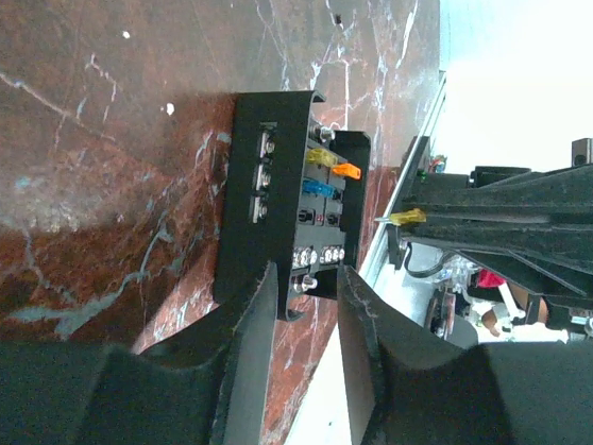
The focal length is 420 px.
[request] Which of these two is further from the camera: the point at (369, 440), the point at (231, 154)?
[reply] The point at (231, 154)
[request] Under 400 mm from the camera, the point at (218, 207)? Write 1 for yes and 0 for no.
[reply] 1
[request] How far are the point at (451, 234) and the point at (224, 255) from each other?
[reply] 85 mm
